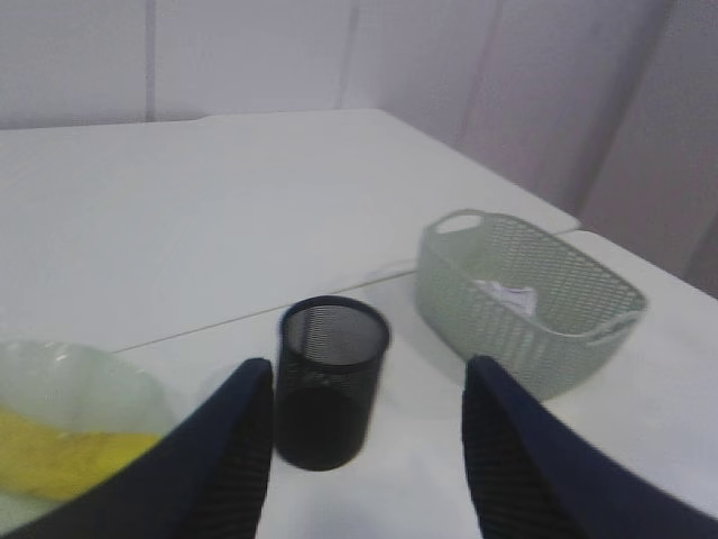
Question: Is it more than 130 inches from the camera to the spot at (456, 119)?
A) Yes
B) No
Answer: B

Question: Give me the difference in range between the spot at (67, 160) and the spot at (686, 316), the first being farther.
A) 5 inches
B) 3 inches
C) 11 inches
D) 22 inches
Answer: A

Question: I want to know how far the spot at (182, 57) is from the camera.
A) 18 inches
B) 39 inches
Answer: B

